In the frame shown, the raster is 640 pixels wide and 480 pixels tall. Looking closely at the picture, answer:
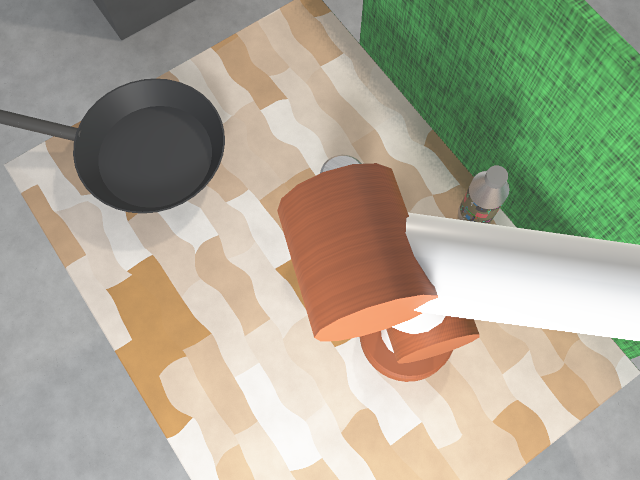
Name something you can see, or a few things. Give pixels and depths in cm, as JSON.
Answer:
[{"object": "bottle", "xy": [485, 196], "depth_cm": 95.5}]

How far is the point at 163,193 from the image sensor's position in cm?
107.2

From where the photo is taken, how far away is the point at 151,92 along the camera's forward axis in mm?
1111

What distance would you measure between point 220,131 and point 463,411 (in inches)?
22.37

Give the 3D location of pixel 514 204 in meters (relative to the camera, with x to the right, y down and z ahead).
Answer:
(0.380, -0.069, 1.304)

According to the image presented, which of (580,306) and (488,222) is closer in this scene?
(580,306)

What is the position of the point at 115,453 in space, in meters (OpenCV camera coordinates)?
(-0.525, 0.548, 1.715)

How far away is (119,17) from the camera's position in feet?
6.742

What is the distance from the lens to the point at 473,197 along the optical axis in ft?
3.190

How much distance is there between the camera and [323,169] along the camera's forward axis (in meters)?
0.956

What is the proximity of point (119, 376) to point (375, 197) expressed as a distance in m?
1.440

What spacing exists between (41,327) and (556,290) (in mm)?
1623

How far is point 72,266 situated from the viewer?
40.74 inches

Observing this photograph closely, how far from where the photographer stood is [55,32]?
2.157 meters

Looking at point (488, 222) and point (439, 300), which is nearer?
point (439, 300)

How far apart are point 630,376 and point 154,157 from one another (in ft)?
2.648

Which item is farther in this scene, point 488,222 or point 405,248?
point 488,222

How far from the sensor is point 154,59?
6.961ft
